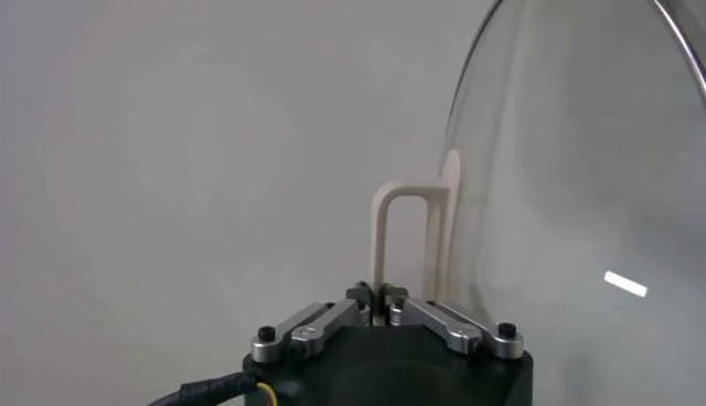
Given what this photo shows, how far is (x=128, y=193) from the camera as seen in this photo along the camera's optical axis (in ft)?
2.01

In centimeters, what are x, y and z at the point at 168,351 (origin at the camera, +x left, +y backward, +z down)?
(36.0, -68.7, 27.7)

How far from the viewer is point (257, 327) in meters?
0.66

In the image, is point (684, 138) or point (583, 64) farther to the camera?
point (583, 64)

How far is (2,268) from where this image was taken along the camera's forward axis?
2.144 feet

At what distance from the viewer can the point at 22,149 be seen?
0.60 metres

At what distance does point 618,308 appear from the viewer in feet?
0.78

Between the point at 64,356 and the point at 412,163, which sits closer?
the point at 412,163

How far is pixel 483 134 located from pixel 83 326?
2.634ft

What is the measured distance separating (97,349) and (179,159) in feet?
1.38

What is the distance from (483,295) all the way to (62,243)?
2.367ft

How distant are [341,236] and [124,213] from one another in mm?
380

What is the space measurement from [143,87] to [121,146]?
0.345 feet

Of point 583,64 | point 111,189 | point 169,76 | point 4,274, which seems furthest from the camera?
point 4,274

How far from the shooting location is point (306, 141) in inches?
22.78

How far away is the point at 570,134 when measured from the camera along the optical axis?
12.65 inches

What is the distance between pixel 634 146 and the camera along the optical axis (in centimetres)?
23.8

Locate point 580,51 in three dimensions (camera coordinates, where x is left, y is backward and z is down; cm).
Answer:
(-20.0, -31.9, -13.8)

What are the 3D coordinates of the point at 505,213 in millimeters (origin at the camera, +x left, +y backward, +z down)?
(-191, -463, 9)

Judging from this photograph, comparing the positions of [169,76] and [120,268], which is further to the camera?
[120,268]

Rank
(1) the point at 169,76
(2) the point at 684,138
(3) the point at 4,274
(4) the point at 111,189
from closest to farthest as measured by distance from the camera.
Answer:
1. (2) the point at 684,138
2. (1) the point at 169,76
3. (4) the point at 111,189
4. (3) the point at 4,274

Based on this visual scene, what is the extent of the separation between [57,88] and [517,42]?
2.293 ft

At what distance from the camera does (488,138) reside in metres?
0.56
